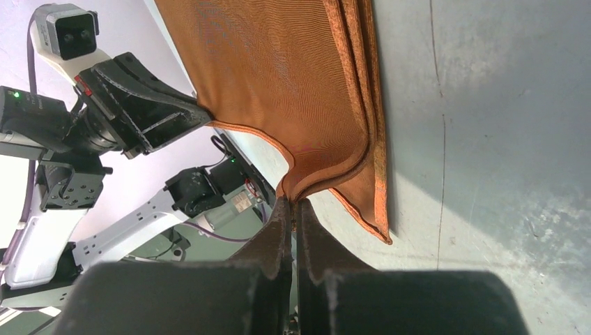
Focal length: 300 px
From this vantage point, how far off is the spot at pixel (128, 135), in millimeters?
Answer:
Roughly 320 mm.
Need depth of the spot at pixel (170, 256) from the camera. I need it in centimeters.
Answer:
It's roughly 101.8 cm from the lens.
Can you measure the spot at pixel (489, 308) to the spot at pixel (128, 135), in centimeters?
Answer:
My estimate is 35.6 cm.
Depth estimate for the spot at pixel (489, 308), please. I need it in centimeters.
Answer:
The spot at pixel (489, 308) sits about 3.0 cm away.
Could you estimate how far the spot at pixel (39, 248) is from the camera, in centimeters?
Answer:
That's 42.7 cm.
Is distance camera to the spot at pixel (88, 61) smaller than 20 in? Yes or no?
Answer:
Yes.
